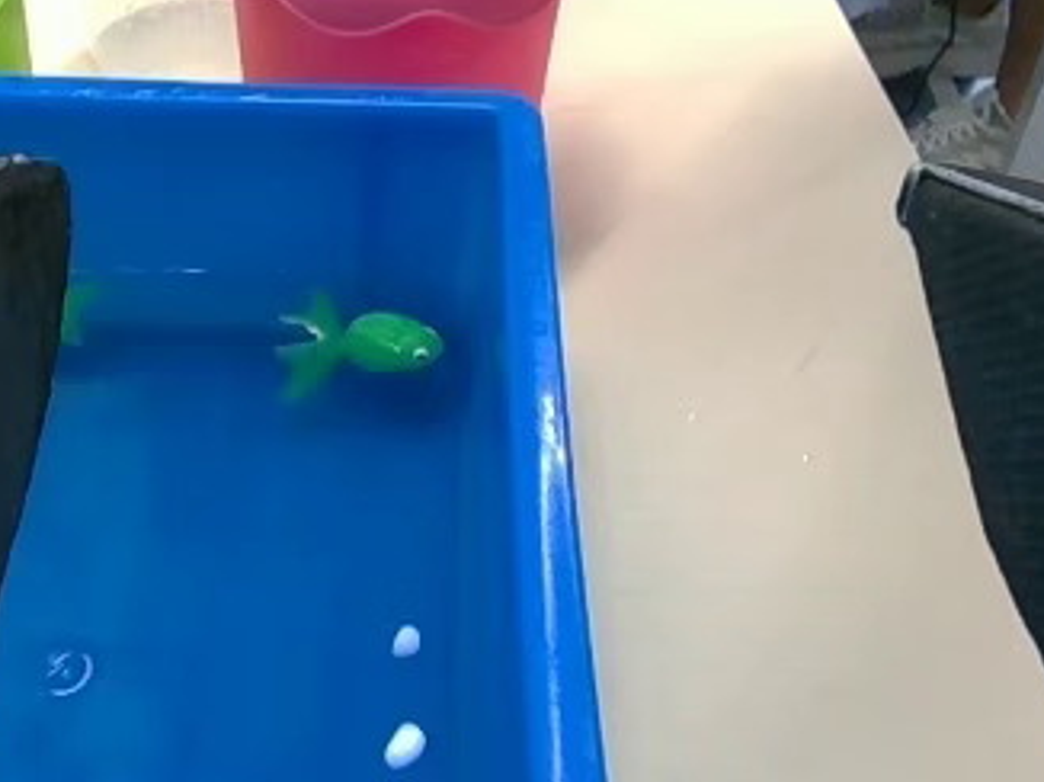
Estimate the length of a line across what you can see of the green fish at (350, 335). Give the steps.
True span ≈ 3.6 cm
Edge pixels: (279, 353), (416, 320)
Apparent span = √((416 - 279)² + (353 - 320)²) = 141 px
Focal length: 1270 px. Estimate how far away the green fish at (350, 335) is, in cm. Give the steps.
Distance from the camera = focal length × true span / apparent span = 1270 × 3.6 / 141 = 32.4 cm
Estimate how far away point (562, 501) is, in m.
0.205
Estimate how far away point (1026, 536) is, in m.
0.082
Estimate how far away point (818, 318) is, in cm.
36.2
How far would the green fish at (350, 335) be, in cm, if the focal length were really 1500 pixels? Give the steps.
Distance from the camera = focal length × true span / apparent span = 1500 × 3.6 / 141 = 38.3 cm
